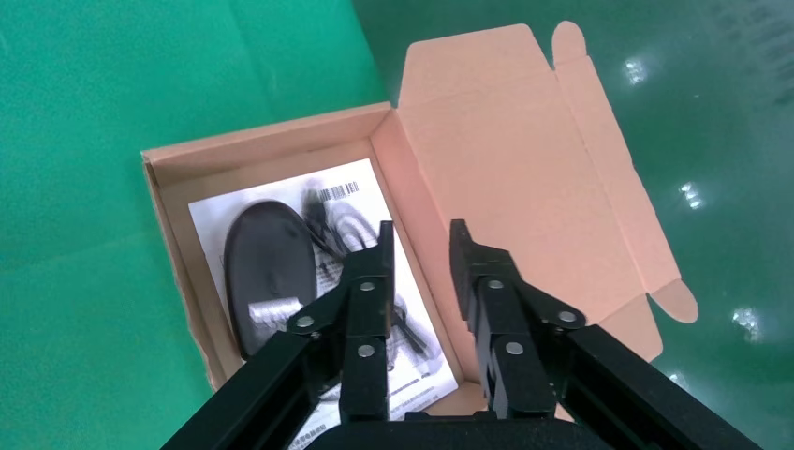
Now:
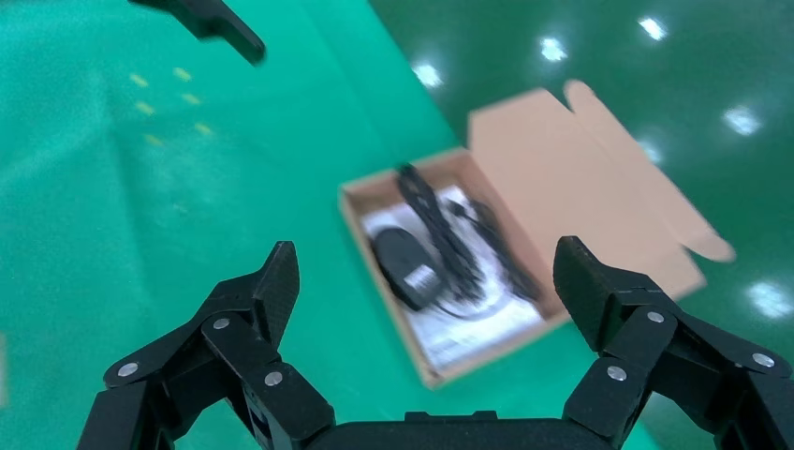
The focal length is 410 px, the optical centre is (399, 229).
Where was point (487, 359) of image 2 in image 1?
out of view
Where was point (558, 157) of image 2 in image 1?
[524, 141]
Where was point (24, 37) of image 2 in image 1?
out of view
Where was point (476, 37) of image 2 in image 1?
out of view
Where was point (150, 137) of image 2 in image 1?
out of view
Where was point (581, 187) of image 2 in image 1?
[547, 195]
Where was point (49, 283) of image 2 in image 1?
out of view
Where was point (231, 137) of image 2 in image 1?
out of view
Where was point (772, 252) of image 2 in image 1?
[729, 305]
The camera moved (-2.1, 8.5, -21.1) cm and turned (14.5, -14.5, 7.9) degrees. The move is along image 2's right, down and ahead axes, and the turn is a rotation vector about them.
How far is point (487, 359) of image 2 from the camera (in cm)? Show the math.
Match in image 1: out of view, so can't triangulate
Estimated depth ≈ 43.9 cm
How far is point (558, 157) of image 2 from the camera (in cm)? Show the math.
Match in image 1: (524, 141)
Lens distortion: small
Without the rotation = (524, 141) rotated by (-14.5, 14.5, -7.9) degrees = (636, 217)
Disparity in x = 636 - 558 = 78 px
Pixels from centre = 636 - 399 = 237 px
Depth = (focal length × move right - pixels from centre × move ahead) / disparity = (410 × (-2.1) - 237 × (-21.1)) / 78 = (-861 - (-5000.7)) / 78 = 4139.7 / 78 = 53.1 cm
